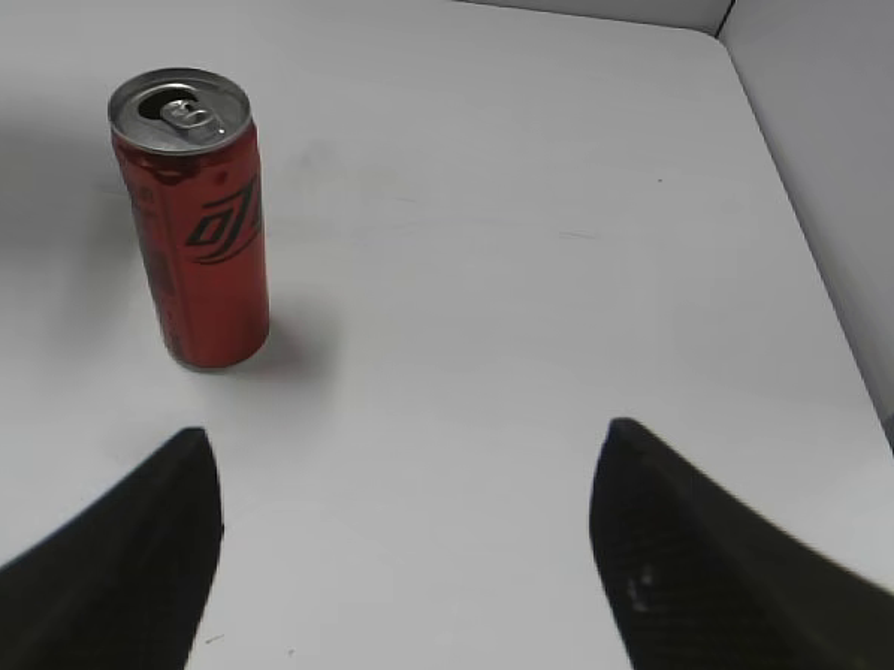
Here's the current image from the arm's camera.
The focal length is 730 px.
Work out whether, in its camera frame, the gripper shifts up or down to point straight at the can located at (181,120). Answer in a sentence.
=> To aim directly at the can located at (181,120), the end effector must shift, in its own camera frame, up.
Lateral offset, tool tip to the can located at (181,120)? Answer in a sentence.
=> I need to move sideways to line up with the can located at (181,120), and the move is 8.4 cm left.
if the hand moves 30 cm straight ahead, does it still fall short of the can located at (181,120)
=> No
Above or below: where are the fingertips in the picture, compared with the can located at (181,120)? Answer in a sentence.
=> The fingertips appear below the can located at (181,120) in the picture.
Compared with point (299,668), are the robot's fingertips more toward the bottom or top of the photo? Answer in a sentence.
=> The robot's fingertips are closer to the top edge than point (299,668).
